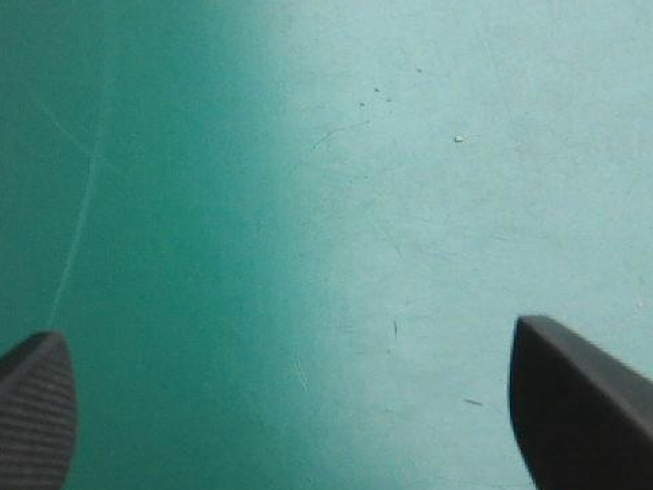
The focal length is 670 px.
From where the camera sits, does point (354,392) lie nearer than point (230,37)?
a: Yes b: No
a
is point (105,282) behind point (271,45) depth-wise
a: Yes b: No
b
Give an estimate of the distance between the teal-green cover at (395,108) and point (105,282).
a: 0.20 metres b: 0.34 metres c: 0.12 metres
a
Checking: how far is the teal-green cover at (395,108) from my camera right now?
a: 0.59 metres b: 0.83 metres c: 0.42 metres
c
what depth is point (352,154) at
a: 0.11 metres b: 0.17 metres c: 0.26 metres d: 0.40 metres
d
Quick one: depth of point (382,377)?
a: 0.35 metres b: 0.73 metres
a
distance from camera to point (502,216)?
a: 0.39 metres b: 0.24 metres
a
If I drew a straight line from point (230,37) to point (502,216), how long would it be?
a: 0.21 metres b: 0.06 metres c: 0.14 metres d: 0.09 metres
a
